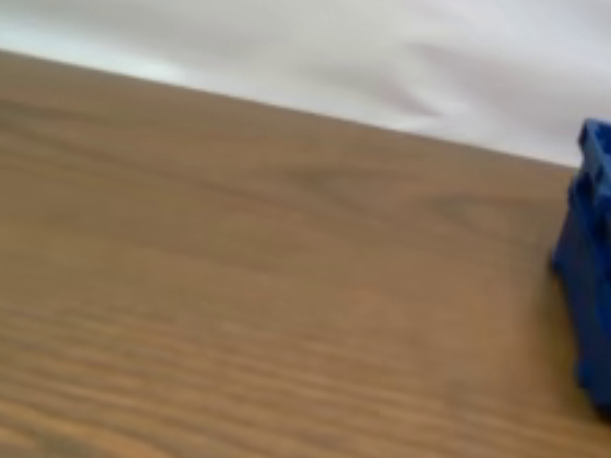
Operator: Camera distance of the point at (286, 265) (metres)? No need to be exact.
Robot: 0.45 m
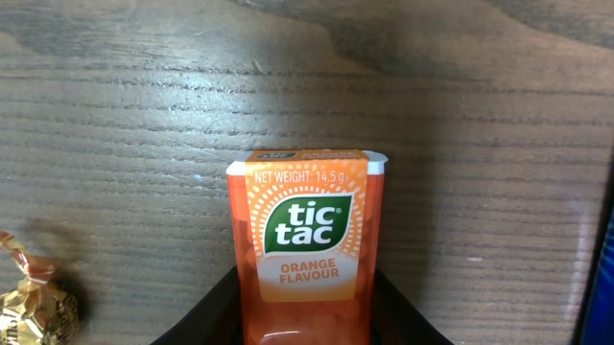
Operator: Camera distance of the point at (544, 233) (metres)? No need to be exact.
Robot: 0.09 m
